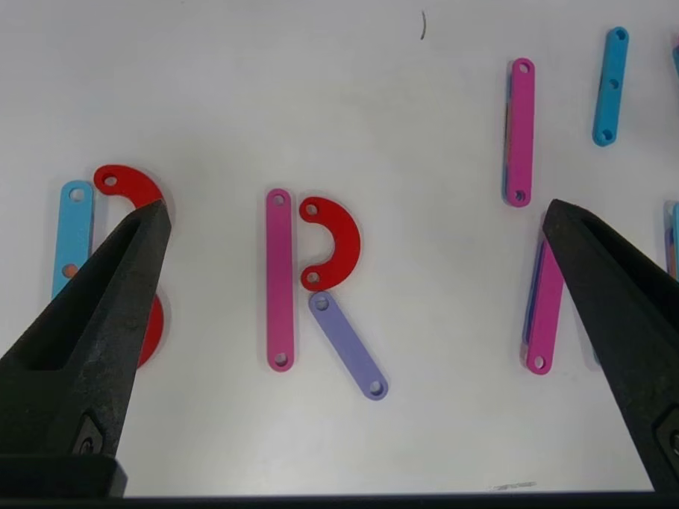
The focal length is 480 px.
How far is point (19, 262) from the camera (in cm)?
31.8
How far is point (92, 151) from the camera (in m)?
0.34
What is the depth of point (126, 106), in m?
0.35
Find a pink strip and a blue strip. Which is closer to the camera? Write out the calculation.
Pink strip: at (280, 276), depth ≈ 34.3 cm
Blue strip: at (618, 37), depth ≈ 44.1 cm
Compare the depths: 34.3 < 44.1
Closer to the camera: pink strip
